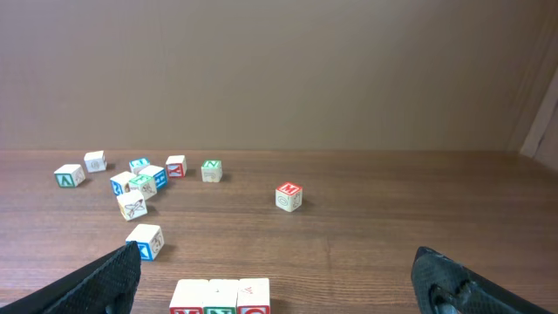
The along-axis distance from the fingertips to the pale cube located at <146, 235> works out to 8in.
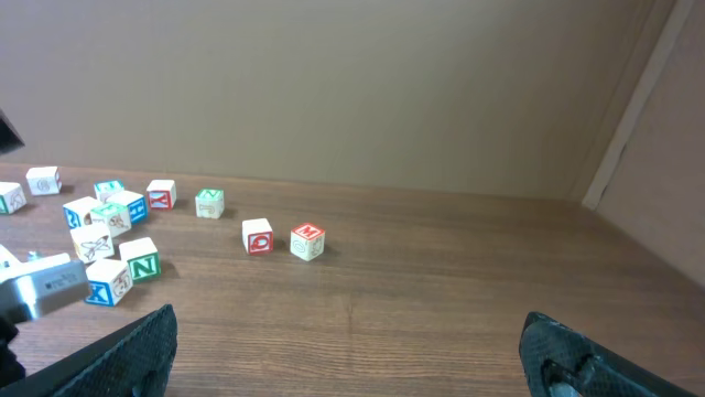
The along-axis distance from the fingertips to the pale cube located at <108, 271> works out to 8in.
